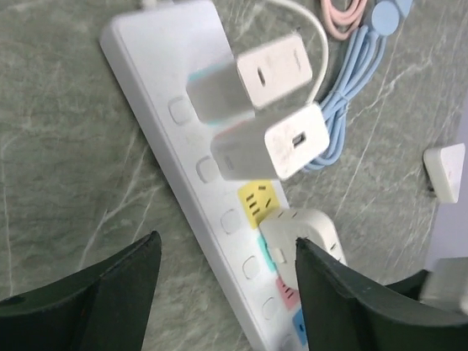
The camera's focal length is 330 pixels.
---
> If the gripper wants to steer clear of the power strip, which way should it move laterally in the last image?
right
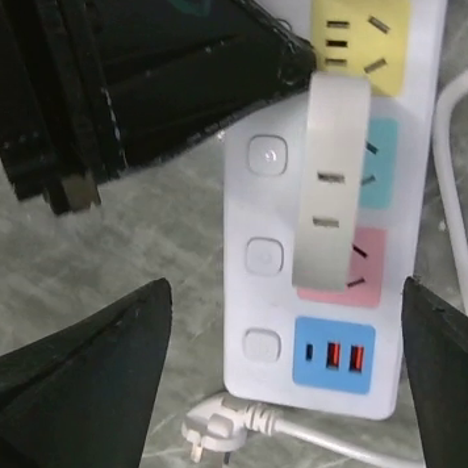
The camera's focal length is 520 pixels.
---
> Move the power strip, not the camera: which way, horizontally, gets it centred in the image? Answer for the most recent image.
left
